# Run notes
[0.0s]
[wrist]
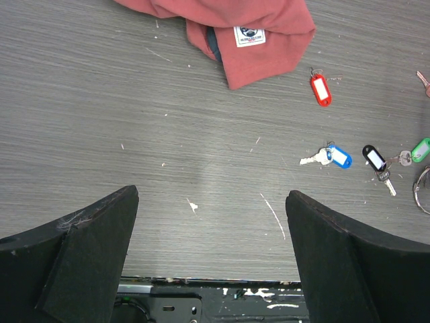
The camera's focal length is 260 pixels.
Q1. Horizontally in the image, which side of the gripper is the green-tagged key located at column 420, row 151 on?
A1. right

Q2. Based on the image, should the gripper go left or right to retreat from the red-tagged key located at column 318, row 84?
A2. left

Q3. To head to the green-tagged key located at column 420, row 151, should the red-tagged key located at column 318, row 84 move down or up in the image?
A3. down

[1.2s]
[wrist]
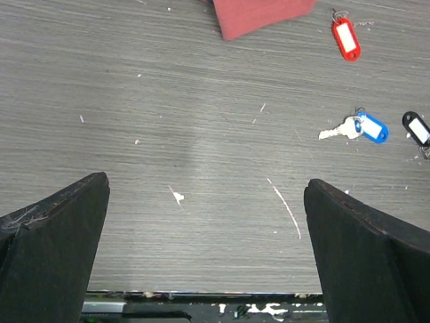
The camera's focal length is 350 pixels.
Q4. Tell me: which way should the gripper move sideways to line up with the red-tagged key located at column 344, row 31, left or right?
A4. right

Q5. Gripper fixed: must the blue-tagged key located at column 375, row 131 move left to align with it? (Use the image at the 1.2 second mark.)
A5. yep

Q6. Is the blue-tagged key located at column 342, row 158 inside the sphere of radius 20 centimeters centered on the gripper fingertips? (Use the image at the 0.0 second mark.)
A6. nope

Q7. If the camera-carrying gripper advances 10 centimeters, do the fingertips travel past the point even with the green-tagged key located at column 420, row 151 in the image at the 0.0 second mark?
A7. nope

